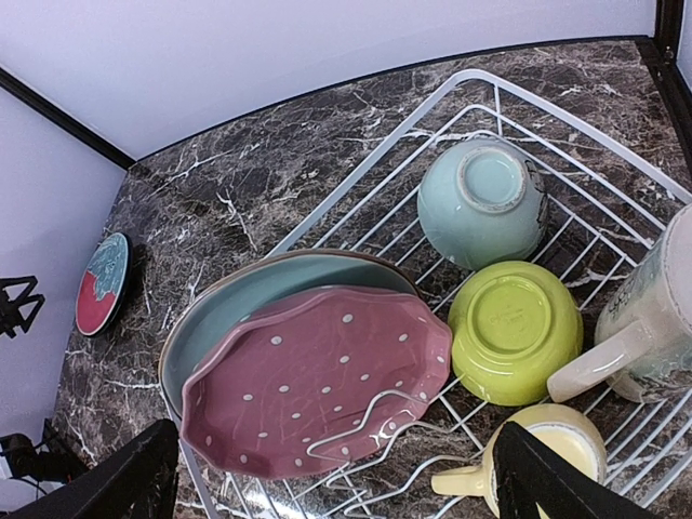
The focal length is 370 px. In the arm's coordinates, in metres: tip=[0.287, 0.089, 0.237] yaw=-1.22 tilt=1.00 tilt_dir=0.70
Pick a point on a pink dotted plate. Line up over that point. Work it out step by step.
Pink dotted plate: at (292, 378)
Going straight down, the gripper lands at: (468, 430)
Error right in the picture ≈ -0.080 m
Error up in the picture ≈ 0.037 m
Picture right, in the arm's axes = (cos(yaw), sin(yaw)) = (cos(-1.22), sin(-1.22)) = (0.344, -0.939)
Picture up, in the arm's axes = (-sin(yaw), cos(yaw)) = (0.939, 0.344)
Move = error right × picture right + error up × picture up = -0.080 × (0.344, -0.939) + 0.037 × (0.939, 0.344) = (0.007, 0.088) m
Goal = tip + move = (0.287, 0.089) + (0.007, 0.088) = (0.294, 0.177) m
Distance to move = √(0.007² + 0.088²) = 0.088 m
Lined up to begin with (within 0.02 m)? 0.088 ≥ 0.02, so no
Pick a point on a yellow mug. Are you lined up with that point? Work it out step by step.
Yellow mug: at (556, 424)
Going straight down, the gripper lands at: (468, 430)
Error right in the picture ≈ 0.064 m
Error up in the picture ≈ -0.002 m
Picture right, in the arm's axes = (cos(yaw), sin(yaw)) = (cos(-1.22), sin(-1.22)) = (0.344, -0.939)
Picture up, in the arm's axes = (-sin(yaw), cos(yaw)) = (0.939, 0.344)
Move = error right × picture right + error up × picture up = 0.064 × (0.344, -0.939) + (-0.002) × (0.939, 0.344) = (0.020, -0.061) m
Goal = tip + move = (0.287, 0.089) + (0.020, -0.061) = (0.307, 0.028) m
Distance to move = √(0.020² + (-0.061)²) = 0.064 m
Lined up (within 0.02 m)? 0.064 ≥ 0.02, so no
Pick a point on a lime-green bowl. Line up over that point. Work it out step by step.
Lime-green bowl: at (515, 319)
Going straight down, the gripper lands at: (468, 430)
Error right in the picture ≈ 0.050 m
Error up in the picture ≈ 0.070 m
Picture right, in the arm's axes = (cos(yaw), sin(yaw)) = (cos(-1.22), sin(-1.22)) = (0.344, -0.939)
Picture up, in the arm's axes = (-sin(yaw), cos(yaw)) = (0.939, 0.344)
Move = error right × picture right + error up × picture up = 0.050 × (0.344, -0.939) + 0.070 × (0.939, 0.344) = (0.083, -0.023) m
Goal = tip + move = (0.287, 0.089) + (0.083, -0.023) = (0.370, 0.066) m
Distance to move = √(0.083² + (-0.023)²) = 0.086 m
Lined up to begin with (within 0.02 m)? 0.086 ≥ 0.02, so no
